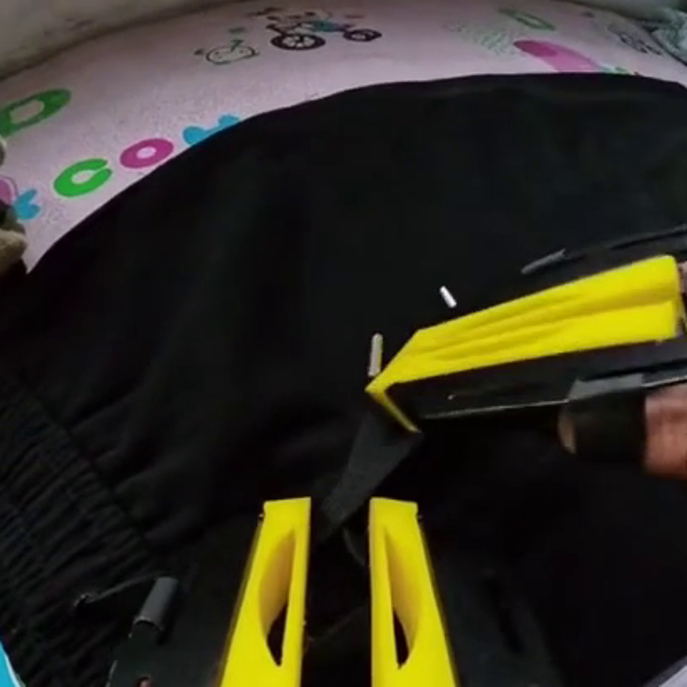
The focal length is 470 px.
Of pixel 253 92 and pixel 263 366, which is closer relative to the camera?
pixel 263 366

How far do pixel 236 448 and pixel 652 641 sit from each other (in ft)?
0.674

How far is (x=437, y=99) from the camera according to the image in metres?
0.375

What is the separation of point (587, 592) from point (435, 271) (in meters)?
0.176

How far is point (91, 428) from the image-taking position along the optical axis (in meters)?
0.179

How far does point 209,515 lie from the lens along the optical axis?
16.1 centimetres

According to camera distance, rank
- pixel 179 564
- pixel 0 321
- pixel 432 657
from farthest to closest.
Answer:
pixel 0 321 → pixel 179 564 → pixel 432 657

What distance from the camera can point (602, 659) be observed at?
15.0 centimetres

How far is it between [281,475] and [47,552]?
0.097 m

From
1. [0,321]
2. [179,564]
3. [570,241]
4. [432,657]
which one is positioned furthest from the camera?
[570,241]

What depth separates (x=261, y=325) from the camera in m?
0.219

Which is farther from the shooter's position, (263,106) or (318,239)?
(263,106)

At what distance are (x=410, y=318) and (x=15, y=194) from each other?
0.299m

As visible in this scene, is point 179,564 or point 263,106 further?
point 263,106

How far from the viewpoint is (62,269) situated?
0.768 feet

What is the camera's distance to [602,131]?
416mm

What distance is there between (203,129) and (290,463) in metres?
0.285

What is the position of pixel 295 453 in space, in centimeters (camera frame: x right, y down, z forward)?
(-2.0, 4.4, 18.6)

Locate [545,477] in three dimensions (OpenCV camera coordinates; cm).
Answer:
(9.0, 5.3, 19.1)

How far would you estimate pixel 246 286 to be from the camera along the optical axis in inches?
9.08

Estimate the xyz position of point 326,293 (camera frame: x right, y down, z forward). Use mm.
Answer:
(-8, -25, 239)

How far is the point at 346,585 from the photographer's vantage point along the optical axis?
0.148 metres

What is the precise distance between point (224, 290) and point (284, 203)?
7.4 centimetres
